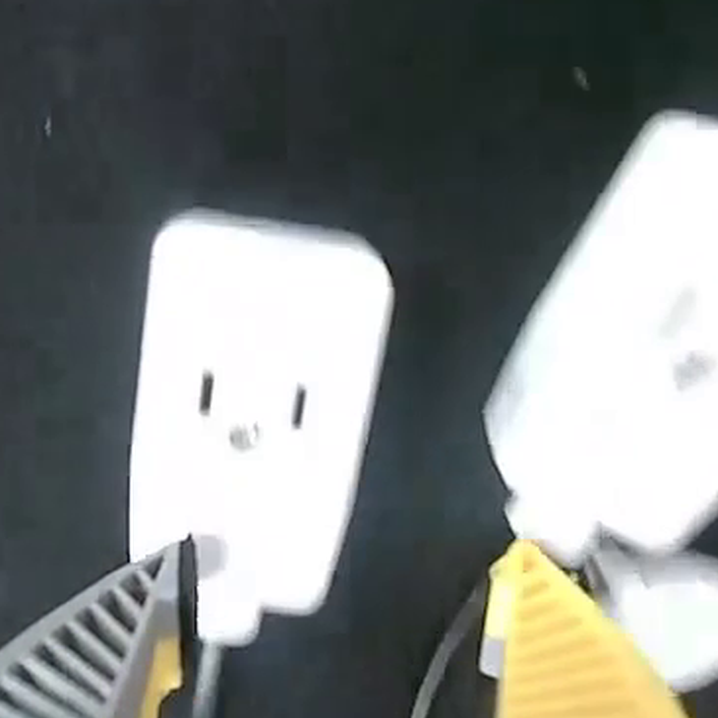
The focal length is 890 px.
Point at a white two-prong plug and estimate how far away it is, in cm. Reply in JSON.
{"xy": [266, 311], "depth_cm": 11.8}
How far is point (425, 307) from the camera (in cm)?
12.4
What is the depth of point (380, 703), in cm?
14.9
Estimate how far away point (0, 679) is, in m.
0.097
